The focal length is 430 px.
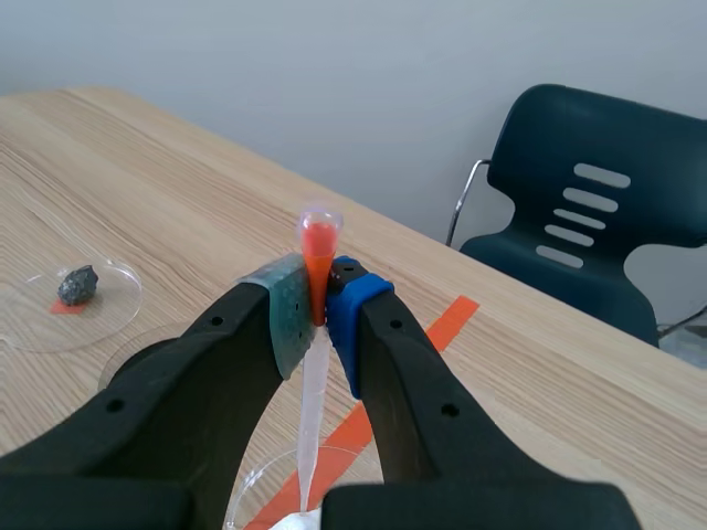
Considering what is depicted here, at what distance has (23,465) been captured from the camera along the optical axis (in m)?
0.048

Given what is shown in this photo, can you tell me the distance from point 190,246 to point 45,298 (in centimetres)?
11.5

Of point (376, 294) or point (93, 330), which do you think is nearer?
point (376, 294)

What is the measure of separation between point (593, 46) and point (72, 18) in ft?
3.410

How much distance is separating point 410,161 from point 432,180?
73 millimetres

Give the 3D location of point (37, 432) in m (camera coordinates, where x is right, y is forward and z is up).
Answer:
(-0.177, 0.234, -0.093)

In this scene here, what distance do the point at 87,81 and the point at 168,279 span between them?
856 mm

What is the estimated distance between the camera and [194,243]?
1.289 ft

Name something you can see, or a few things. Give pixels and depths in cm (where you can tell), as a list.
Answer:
- dropper [317,236]: 9.4 cm
- white mineral [296,521]

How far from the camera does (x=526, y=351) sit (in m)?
0.338

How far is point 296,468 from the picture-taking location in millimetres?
238

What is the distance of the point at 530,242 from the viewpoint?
102.7 cm

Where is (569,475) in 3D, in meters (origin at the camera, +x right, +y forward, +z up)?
(0.126, 0.257, -0.128)

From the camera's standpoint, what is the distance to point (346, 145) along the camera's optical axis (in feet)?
3.373

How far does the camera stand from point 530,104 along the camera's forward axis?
2.824 ft

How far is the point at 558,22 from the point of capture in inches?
32.24

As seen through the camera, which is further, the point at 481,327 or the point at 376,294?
the point at 481,327

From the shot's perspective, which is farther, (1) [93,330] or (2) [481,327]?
(2) [481,327]
